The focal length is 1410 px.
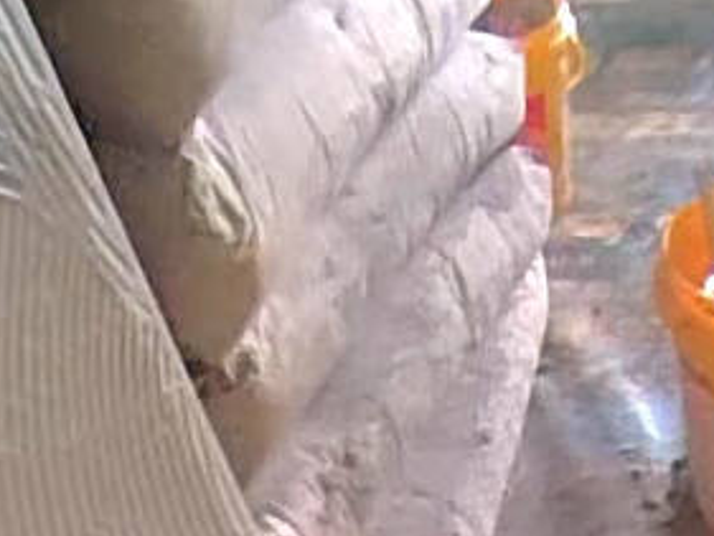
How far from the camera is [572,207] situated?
1.630 metres

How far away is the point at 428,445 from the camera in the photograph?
1.071 metres

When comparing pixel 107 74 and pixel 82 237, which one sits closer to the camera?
pixel 82 237

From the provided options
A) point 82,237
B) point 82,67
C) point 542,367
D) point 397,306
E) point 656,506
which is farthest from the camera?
point 542,367

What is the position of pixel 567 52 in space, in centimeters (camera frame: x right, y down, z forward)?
(22.6, -23.2, 150.3)

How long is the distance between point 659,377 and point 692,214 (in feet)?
0.941

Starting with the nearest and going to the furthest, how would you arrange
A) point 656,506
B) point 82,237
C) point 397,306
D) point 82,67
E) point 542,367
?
1. point 82,237
2. point 82,67
3. point 397,306
4. point 656,506
5. point 542,367

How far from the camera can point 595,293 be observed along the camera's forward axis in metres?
1.497

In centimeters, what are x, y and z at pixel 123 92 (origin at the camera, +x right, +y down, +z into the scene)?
(-11.5, -8.6, 70.3)

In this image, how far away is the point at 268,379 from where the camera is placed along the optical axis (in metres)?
0.859

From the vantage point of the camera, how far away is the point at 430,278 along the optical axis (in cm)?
110.6

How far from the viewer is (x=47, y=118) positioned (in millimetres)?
539

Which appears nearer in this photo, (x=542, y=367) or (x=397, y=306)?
(x=397, y=306)

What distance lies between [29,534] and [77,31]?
10.10 inches

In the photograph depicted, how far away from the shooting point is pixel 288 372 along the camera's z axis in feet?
2.890

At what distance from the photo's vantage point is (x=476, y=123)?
1.197 meters

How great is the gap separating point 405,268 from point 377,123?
182mm

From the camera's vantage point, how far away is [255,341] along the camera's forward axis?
32.63 inches

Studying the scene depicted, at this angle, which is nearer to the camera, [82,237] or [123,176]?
[82,237]

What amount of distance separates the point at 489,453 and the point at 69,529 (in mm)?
668

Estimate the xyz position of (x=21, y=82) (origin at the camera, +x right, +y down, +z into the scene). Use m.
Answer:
(-0.122, -0.068, 0.525)

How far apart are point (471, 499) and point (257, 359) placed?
1.108 ft

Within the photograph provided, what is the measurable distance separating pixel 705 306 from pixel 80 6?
51.9 centimetres
